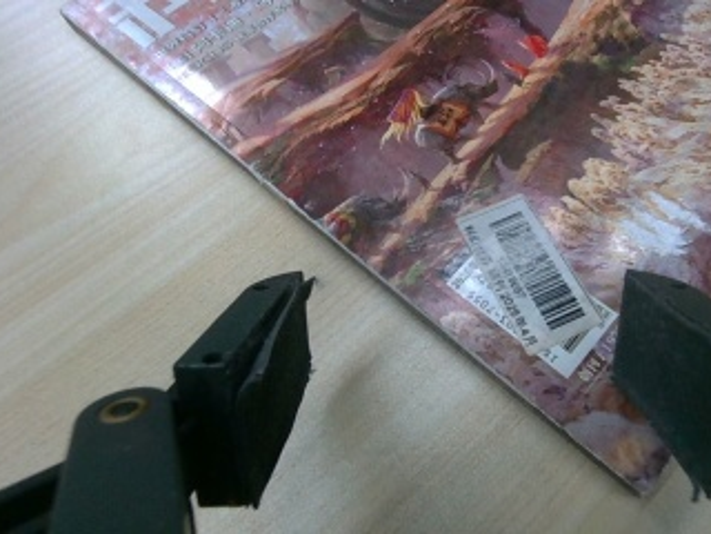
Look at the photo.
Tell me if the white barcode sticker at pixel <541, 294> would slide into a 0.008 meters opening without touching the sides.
no
